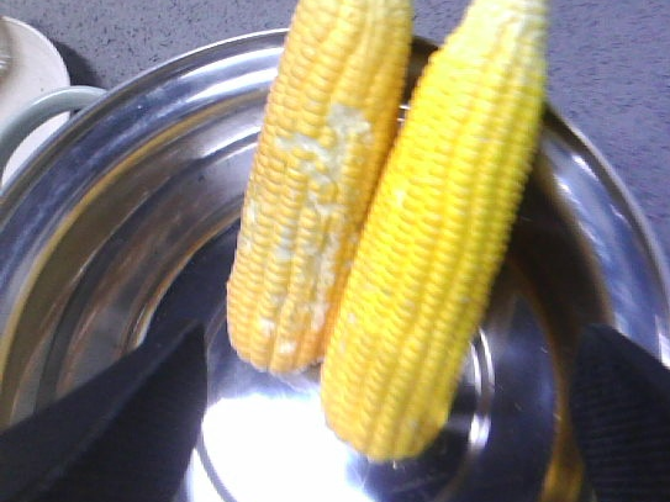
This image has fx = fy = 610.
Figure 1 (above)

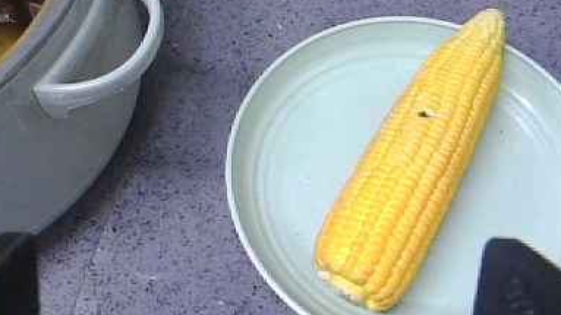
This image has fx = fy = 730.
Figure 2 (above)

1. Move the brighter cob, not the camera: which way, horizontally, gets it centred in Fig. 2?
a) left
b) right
a
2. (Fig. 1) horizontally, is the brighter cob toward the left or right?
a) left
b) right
b
